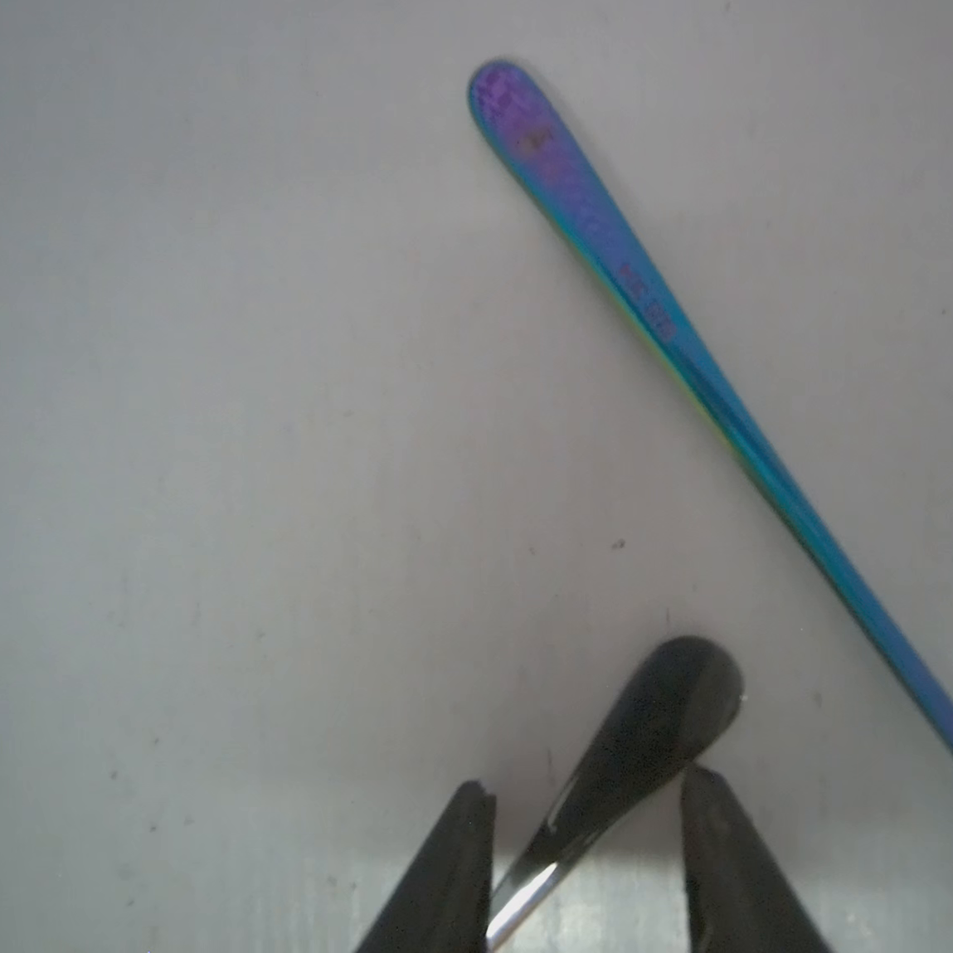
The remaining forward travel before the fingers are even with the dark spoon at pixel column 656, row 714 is 0.7 centimeters.
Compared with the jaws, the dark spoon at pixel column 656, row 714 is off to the right.
